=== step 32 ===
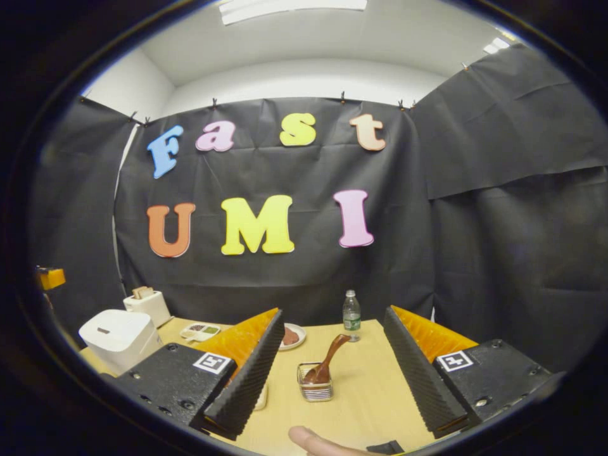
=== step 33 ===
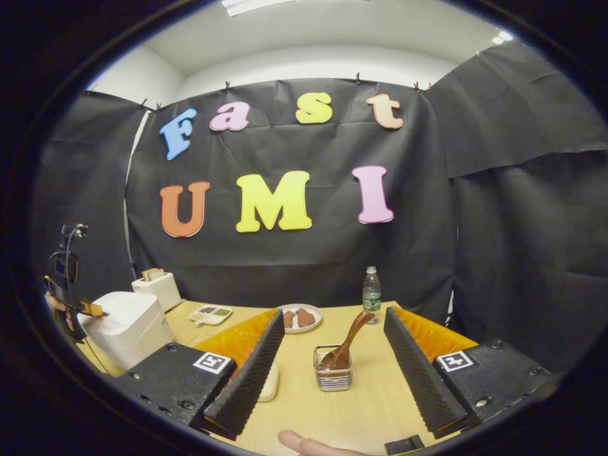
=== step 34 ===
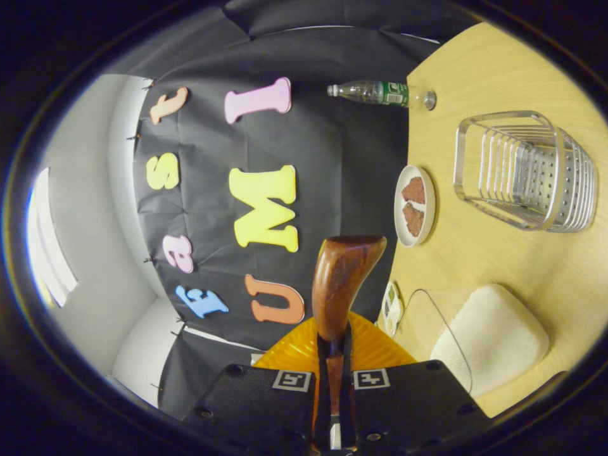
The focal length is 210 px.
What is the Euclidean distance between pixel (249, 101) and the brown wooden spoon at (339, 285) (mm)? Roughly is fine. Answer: 781
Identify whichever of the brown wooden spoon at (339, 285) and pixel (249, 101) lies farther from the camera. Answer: pixel (249, 101)
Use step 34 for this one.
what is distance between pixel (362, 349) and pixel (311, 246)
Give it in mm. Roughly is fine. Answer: 700
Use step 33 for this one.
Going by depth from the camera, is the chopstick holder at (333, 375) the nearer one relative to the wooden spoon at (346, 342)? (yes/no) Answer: Yes
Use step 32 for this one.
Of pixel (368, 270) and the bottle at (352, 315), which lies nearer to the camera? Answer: bottle at (352, 315)
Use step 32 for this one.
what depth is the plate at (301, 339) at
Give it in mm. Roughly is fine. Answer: 636
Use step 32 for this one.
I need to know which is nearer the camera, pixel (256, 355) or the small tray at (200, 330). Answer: pixel (256, 355)
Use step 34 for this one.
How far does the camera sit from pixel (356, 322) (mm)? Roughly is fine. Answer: 102
